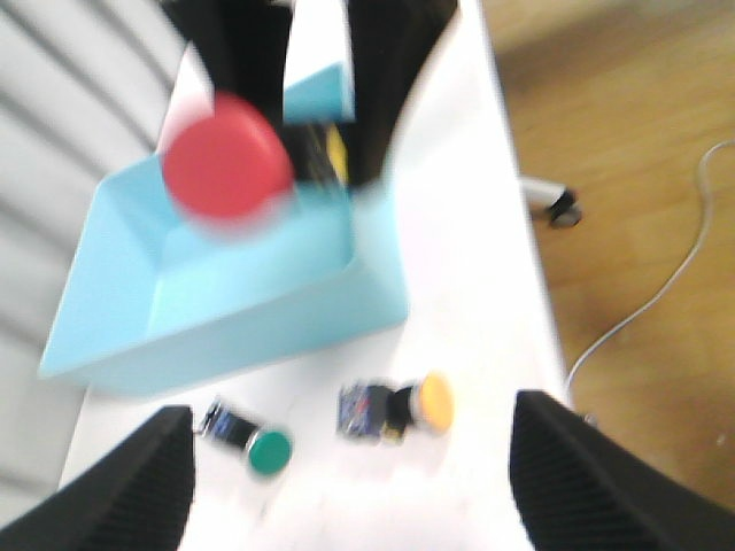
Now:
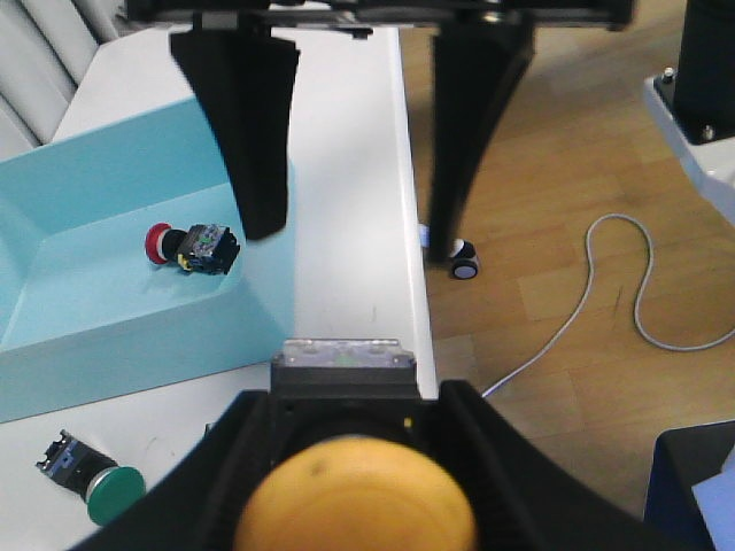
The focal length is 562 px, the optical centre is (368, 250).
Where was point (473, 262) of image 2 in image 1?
[575, 208]
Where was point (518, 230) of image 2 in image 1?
[621, 169]
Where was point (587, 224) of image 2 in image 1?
[699, 155]
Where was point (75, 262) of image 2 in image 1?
[200, 251]
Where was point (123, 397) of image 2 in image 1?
[260, 369]
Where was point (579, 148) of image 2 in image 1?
[683, 72]
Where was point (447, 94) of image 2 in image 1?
moved
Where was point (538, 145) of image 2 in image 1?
[635, 75]
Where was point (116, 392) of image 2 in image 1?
[254, 364]
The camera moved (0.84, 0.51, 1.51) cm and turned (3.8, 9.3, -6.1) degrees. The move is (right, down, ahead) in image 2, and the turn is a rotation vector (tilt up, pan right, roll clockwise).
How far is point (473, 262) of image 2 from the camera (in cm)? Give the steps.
In image 1: (575, 208)
Lens distortion: small
Without the rotation = (575, 208) rotated by (-3.8, -9.3, 6.1) degrees = (477, 263)
Shift in x = 477 - 473 = 4 px, too small to triangulate
Depth ≈ 124.9 cm
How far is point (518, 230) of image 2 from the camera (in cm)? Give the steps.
In image 1: (621, 169)
Lens distortion: small
Without the rotation = (621, 169) rotated by (-3.8, -9.3, 6.1) degrees = (522, 231)
Shift in x = 522 - 518 = 4 px, too small to triangulate
Depth ≈ 132.4 cm
